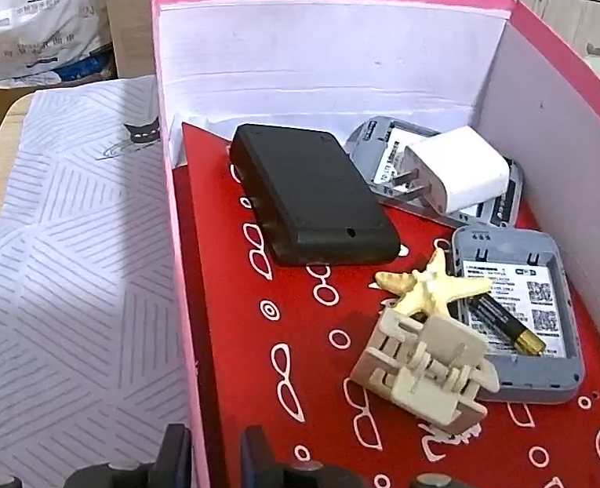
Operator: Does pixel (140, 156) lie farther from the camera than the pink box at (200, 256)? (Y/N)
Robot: Y
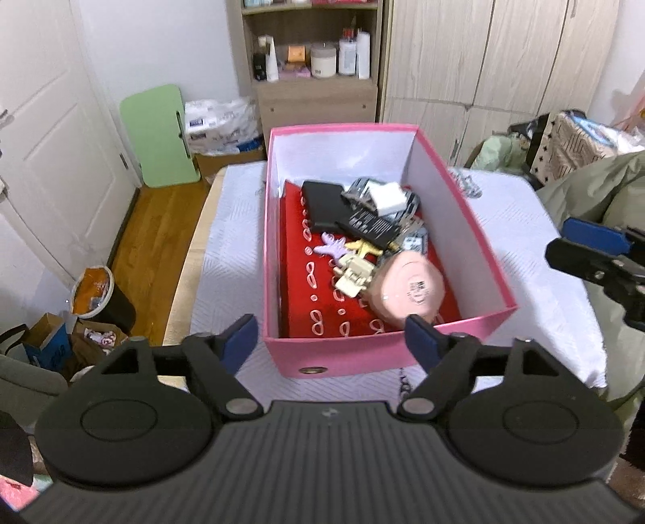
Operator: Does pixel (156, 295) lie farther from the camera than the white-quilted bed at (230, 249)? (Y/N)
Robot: Y
